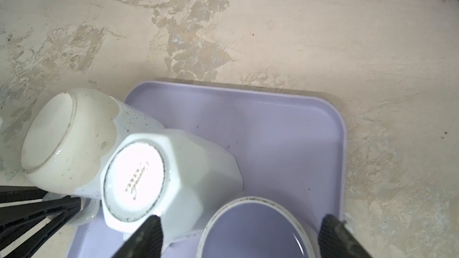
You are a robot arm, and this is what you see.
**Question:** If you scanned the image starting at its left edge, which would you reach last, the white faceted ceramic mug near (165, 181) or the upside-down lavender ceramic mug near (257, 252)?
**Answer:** the upside-down lavender ceramic mug

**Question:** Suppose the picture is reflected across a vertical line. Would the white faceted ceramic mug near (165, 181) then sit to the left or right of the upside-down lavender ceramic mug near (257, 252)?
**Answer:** right

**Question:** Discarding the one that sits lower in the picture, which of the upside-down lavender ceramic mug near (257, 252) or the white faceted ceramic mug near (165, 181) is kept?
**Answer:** the white faceted ceramic mug

